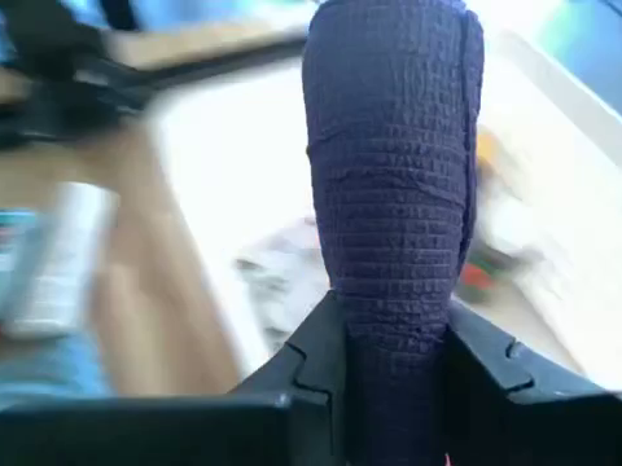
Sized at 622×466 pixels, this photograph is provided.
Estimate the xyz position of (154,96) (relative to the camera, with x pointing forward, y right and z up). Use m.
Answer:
(0.601, -0.212, 0.187)

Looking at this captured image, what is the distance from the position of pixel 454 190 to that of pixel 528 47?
323 millimetres

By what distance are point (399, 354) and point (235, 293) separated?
0.364 meters

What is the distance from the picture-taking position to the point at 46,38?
0.466 m

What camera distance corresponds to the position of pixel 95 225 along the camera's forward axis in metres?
0.463

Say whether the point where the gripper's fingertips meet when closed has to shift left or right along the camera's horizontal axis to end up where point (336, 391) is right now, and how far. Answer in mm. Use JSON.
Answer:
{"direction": "left", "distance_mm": 18}

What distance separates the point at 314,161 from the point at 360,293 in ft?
0.098

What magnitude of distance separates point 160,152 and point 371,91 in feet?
1.710

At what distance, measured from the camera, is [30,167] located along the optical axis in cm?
54.0

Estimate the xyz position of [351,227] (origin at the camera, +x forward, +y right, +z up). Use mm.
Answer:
(83, 8, 1)

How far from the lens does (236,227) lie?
49.0cm

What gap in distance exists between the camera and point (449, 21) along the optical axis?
8.2 centimetres

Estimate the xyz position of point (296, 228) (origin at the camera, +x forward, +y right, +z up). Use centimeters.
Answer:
(42.3, -1.4, 0.4)

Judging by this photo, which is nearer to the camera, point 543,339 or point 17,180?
point 543,339

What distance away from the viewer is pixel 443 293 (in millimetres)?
82

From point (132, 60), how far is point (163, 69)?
53 millimetres

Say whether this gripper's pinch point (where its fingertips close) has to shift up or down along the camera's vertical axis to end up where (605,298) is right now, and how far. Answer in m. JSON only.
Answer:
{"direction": "down", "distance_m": 0.037}

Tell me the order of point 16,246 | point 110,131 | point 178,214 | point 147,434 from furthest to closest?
1. point 110,131
2. point 178,214
3. point 16,246
4. point 147,434

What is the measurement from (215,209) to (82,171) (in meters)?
0.174

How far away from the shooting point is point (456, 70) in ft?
0.271

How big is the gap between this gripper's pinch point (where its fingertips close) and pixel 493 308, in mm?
364

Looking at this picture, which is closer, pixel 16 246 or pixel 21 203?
pixel 16 246

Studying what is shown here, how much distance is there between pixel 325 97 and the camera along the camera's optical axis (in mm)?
86

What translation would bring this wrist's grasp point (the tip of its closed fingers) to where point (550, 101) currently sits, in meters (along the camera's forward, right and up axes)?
(0.219, 0.174, 0.126)

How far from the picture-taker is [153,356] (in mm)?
410

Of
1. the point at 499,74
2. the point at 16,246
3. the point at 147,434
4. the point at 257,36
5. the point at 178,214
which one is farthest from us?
the point at 257,36

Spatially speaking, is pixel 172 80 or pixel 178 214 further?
pixel 172 80
